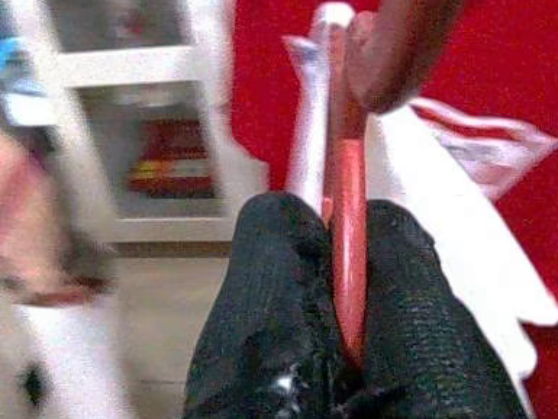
1. So how far is the spot at (368, 360) from the spot at (460, 148)?
[a] 222 millimeters [b] 663 millimeters [c] 384 millimeters
[c]
2. what's the real distance the spot at (51, 16) to the spot at (345, 122)
[a] 304 millimeters [b] 1070 millimeters [c] 570 millimeters [d] 2008 millimeters
[b]
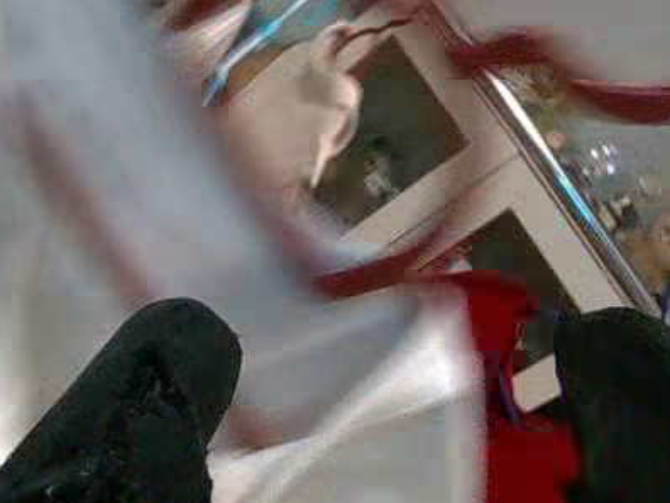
3. So how far is the spot at (171, 453) from the spot at (107, 495)?
13 millimeters.
4. what's the real distance the spot at (142, 336) to the spot at (560, 371)
[a] 59 millimeters [b] 95 millimeters [c] 37 millimeters [d] 23 millimeters
[a]
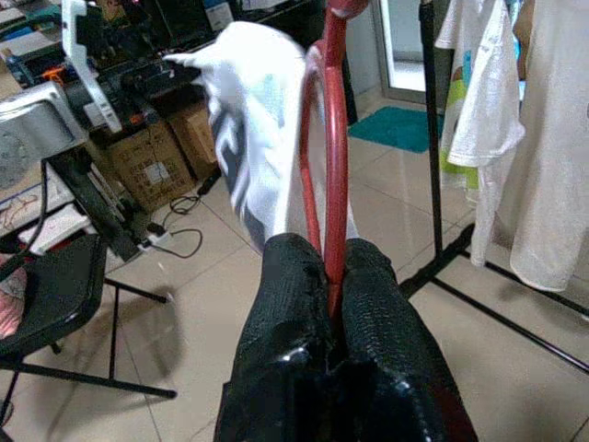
5. So how far is the spot at (85, 247) from the spot at (34, 146)?
[a] 847 millimeters [b] 1312 millimeters
[a]
6. what's the real distance the spot at (250, 324) to the spot at (170, 418)
[a] 1115 millimeters [b] 619 millimeters [c] 3619 millimeters [d] 2009 millimeters
[a]
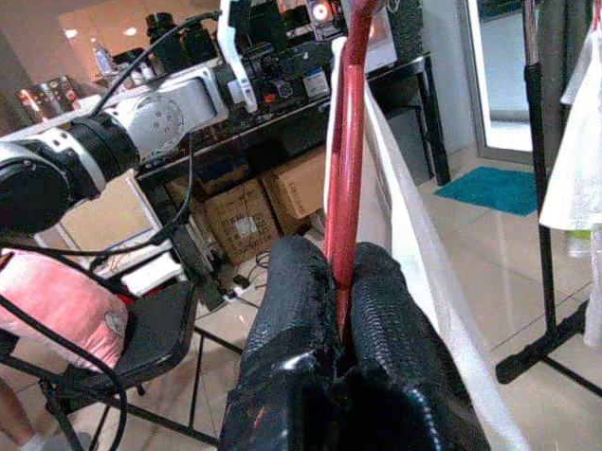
7. So how far is the spot at (598, 273) from the spot at (195, 104)?
[a] 4926 millimeters [b] 804 millimeters [c] 1471 millimeters [d] 2692 millimeters
[b]
8. what's the real distance the spot at (351, 223) to the spot at (133, 133)
[a] 329 millimeters [b] 75 millimeters [c] 36 millimeters [d] 158 millimeters
[a]
